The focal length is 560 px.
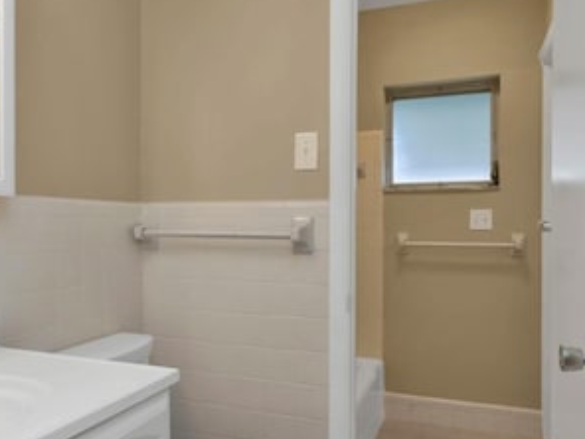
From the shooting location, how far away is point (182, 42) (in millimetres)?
2048

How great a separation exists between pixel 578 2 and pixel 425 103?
87.7 inches

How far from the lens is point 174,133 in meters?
2.05

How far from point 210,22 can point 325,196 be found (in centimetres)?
77

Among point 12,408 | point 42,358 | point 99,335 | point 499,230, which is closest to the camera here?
point 12,408

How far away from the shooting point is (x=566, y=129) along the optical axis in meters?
1.46

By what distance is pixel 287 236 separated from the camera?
188 cm

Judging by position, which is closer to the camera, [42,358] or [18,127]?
[42,358]

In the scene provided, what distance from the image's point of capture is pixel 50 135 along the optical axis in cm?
162

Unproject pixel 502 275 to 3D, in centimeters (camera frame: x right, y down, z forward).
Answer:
(115, 32, 324)

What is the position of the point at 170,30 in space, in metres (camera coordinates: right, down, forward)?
(-0.46, -0.70, 2.06)

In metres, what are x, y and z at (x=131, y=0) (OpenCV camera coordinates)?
(-0.61, -0.81, 2.05)

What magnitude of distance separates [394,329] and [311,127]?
6.31 feet

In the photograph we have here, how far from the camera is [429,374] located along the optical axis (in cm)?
336

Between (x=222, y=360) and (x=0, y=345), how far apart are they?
2.59ft

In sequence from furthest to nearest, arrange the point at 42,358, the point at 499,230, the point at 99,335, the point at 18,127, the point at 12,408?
1. the point at 499,230
2. the point at 99,335
3. the point at 18,127
4. the point at 42,358
5. the point at 12,408

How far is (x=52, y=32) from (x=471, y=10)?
8.09 ft

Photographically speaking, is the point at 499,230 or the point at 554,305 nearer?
the point at 554,305

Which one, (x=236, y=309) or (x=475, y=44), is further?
(x=475, y=44)

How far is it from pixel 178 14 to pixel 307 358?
133cm

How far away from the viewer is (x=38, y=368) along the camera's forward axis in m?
1.16

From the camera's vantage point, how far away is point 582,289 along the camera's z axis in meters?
1.25

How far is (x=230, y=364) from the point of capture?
1.95 meters
